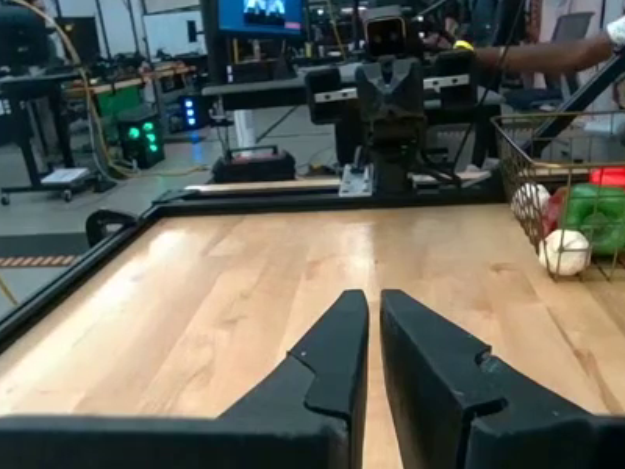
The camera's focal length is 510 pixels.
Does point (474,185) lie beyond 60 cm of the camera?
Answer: Yes.
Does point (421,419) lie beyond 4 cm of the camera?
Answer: Yes.
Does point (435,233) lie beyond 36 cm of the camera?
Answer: Yes.
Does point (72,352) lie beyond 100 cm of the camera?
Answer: No.
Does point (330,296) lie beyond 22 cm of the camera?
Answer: Yes.
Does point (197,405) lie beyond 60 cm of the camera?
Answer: No.
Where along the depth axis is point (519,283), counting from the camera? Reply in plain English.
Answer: 49.9 cm or so.
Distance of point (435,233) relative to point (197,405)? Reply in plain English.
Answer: That's roughly 37.9 cm.
